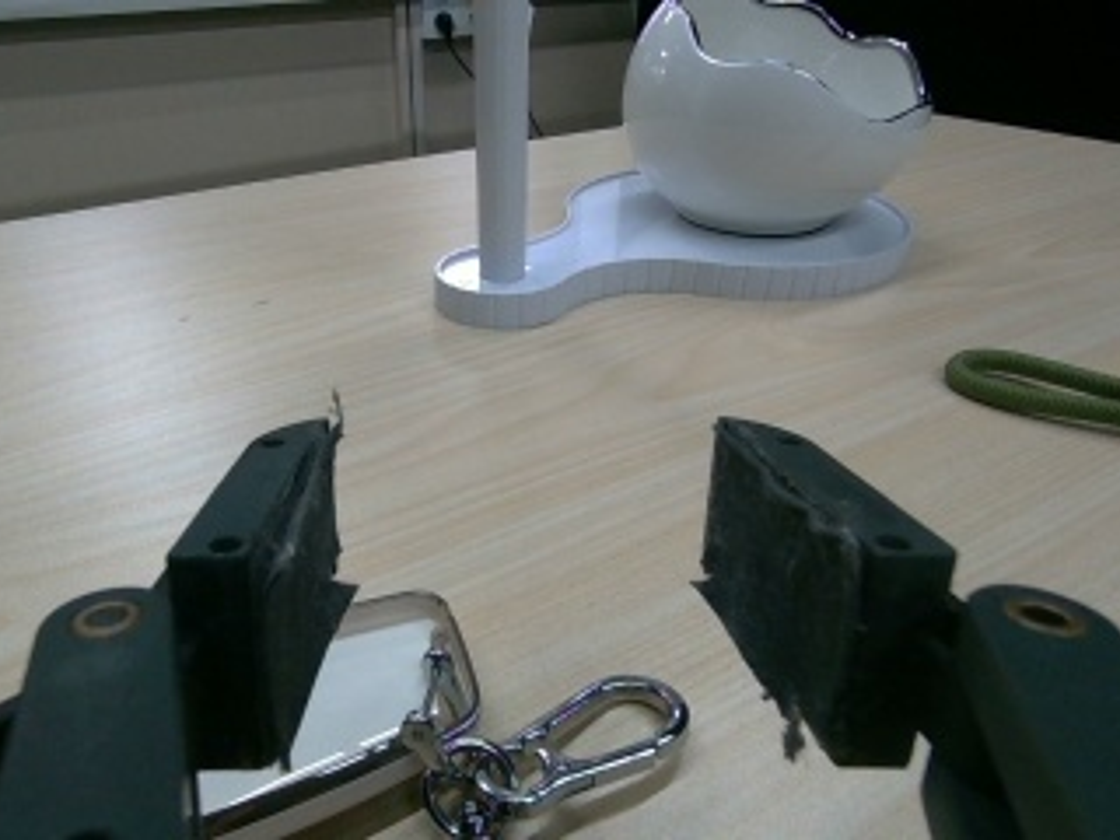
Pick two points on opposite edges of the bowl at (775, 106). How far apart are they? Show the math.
Physical size ≈ 12.6 cm
Opposite edges: (624, 117), (929, 117)
Size in pixels = 929 − 624 = 305 px
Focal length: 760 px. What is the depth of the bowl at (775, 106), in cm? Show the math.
Depth = focal length × physical size / size in pixels = 760 × 12.6 / 305 = 31.4 cm
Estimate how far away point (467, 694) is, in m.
0.146
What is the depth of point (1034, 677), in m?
0.058
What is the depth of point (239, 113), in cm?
150.7
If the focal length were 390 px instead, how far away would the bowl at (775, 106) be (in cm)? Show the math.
Depth = focal length × physical size / size in pixels = 390 × 12.6 / 305 = 16.1 cm
